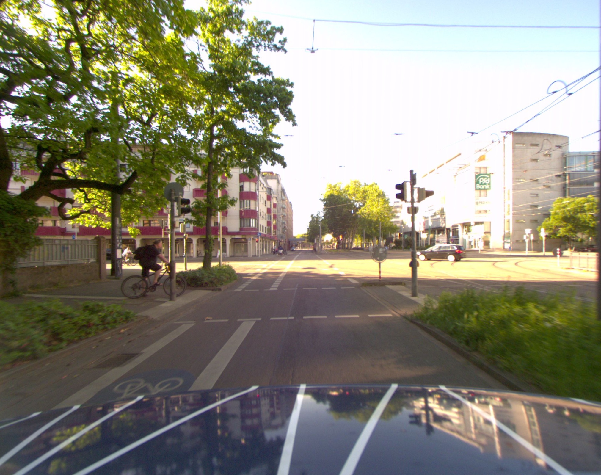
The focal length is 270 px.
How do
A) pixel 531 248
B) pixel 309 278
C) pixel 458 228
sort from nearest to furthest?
1. pixel 309 278
2. pixel 531 248
3. pixel 458 228

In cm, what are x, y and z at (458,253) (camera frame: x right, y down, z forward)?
(1456, 154, 2467)

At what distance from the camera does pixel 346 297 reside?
8527mm

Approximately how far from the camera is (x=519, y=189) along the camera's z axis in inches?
2235

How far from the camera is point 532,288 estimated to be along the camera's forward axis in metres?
9.86

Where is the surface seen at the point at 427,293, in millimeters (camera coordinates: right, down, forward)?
(4197, 1862, 8816)

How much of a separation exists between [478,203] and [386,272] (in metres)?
58.6

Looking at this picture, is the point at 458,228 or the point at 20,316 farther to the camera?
the point at 458,228

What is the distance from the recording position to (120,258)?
41.1ft

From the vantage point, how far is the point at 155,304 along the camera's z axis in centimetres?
782

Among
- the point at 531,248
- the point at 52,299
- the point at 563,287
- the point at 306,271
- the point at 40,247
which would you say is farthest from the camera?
the point at 531,248

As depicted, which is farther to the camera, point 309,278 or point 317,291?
point 309,278

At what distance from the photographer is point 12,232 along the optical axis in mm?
7300

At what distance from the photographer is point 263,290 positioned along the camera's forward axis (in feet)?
34.5

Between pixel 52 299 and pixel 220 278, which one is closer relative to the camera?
pixel 52 299

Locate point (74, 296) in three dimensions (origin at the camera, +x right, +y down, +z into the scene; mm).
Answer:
(-7250, 1909, 8688)

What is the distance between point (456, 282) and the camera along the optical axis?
37.7 ft

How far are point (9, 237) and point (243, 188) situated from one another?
36100 mm

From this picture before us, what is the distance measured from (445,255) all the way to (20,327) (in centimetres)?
2803

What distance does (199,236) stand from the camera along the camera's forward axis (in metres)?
41.5

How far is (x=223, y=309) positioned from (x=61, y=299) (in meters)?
5.19

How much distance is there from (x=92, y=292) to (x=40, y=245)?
214 cm

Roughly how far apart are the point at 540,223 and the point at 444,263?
51.9 m
